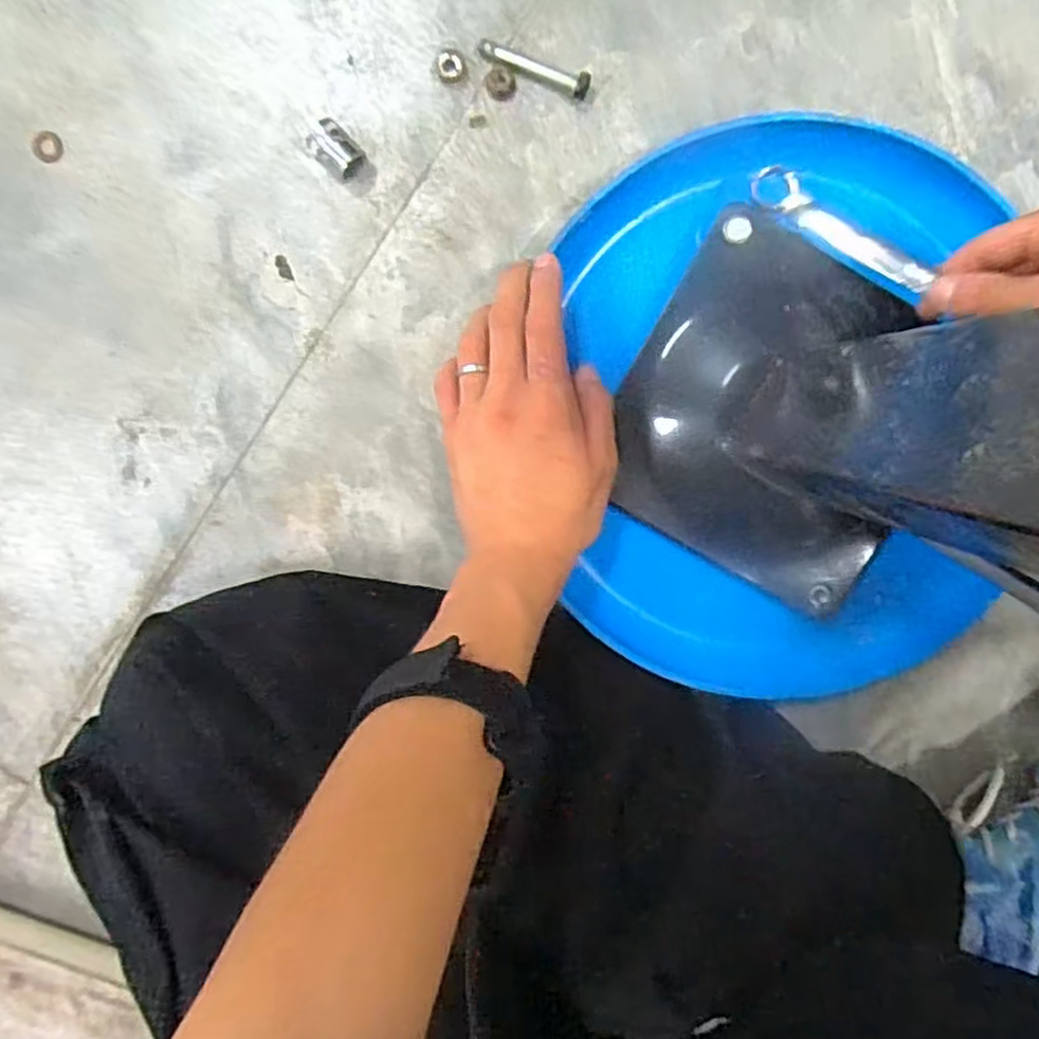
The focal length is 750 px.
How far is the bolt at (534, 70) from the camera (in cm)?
38.9
